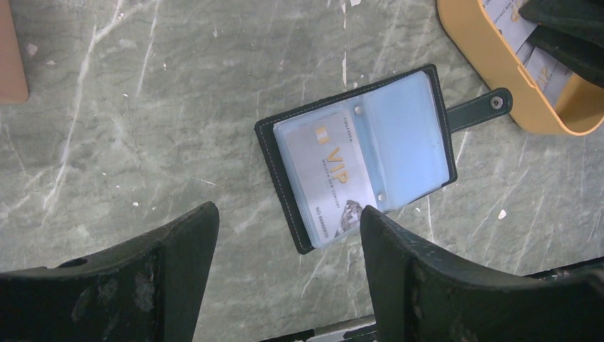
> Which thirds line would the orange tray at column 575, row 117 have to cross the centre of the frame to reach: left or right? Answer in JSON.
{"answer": "left"}
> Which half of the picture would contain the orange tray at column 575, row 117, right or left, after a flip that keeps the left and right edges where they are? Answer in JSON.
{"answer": "right"}
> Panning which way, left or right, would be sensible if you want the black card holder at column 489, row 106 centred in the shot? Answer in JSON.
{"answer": "right"}
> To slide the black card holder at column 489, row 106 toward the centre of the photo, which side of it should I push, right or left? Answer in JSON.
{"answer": "right"}
